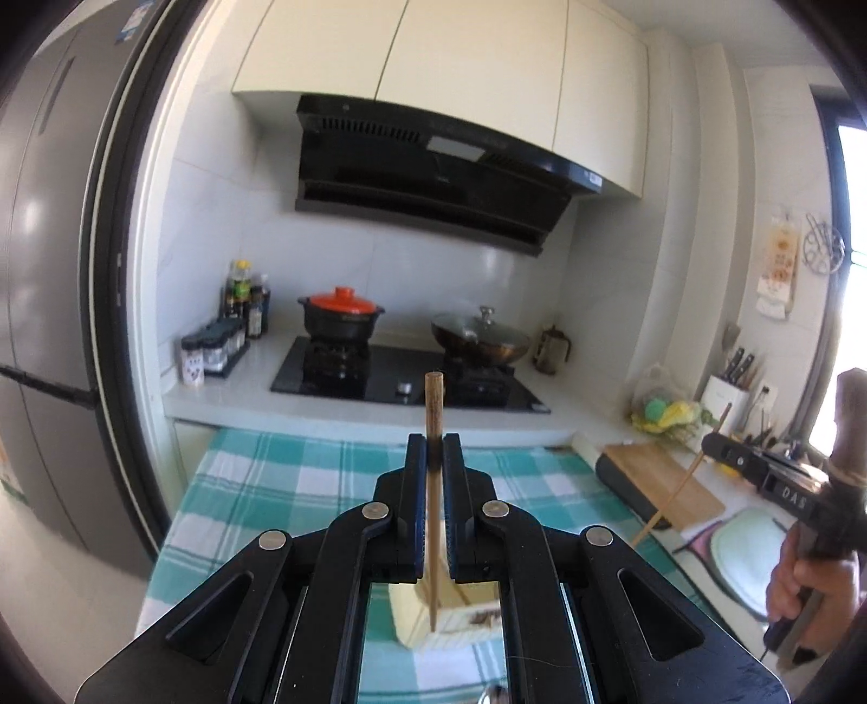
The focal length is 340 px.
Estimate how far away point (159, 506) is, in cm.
56.4
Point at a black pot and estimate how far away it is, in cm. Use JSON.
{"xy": [332, 326], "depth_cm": 84.0}
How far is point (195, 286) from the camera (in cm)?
69.1
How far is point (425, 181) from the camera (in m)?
0.923
